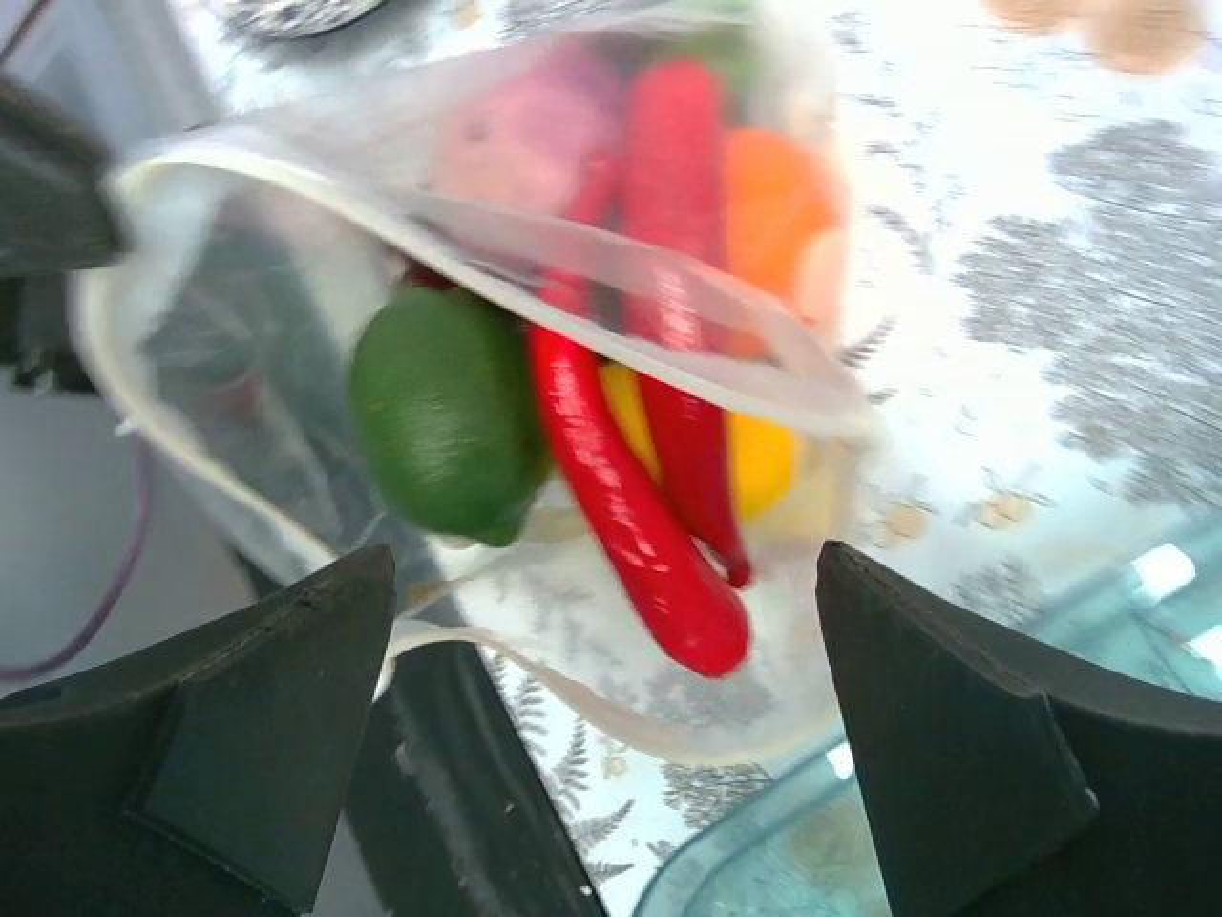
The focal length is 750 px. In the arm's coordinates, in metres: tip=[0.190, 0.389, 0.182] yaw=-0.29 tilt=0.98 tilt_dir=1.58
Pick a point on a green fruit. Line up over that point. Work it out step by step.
Green fruit: pixel (440, 377)
Going straight down, the gripper lands at: (722, 541)
Error right in the image ≈ -0.077 m
Error up in the image ≈ 0.050 m
Image right, in the arm's axes = (cos(yaw), sin(yaw)) = (cos(-0.29), sin(-0.29)) = (0.958, -0.286)
Image up, in the arm's axes = (-sin(yaw), cos(yaw)) = (0.286, 0.958)
Move = error right · image right + error up · image up = -0.077 · (0.958, -0.286) + 0.050 · (0.286, 0.958) = (-0.059, 0.070) m
Goal = tip + move = (0.190, 0.389) + (-0.059, 0.070) = (0.131, 0.459) m
Length of the move = √((-0.059)² + 0.070²) = 0.092 m
Lined up before moving (within 0.02 m)? 0.092 ≥ 0.02, so no
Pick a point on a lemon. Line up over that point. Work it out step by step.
Lemon: pixel (766, 449)
Going straight down, the gripper lands at: (722, 541)
Error right in the image ≈ 0.010 m
Error up in the image ≈ 0.029 m
Image right, in the arm's axes = (cos(yaw), sin(yaw)) = (cos(-0.29), sin(-0.29)) = (0.958, -0.286)
Image up, in the arm's axes = (-sin(yaw), cos(yaw)) = (0.286, 0.958)
Move = error right · image right + error up · image up = 0.010 · (0.958, -0.286) + 0.029 · (0.286, 0.958) = (0.018, 0.025) m
Goal = tip + move = (0.190, 0.389) + (0.018, 0.025) = (0.208, 0.414) m
Length of the move = √(0.018² + 0.025²) = 0.031 m
Lined up before moving (within 0.02 m)? 0.031 ≥ 0.02, so no
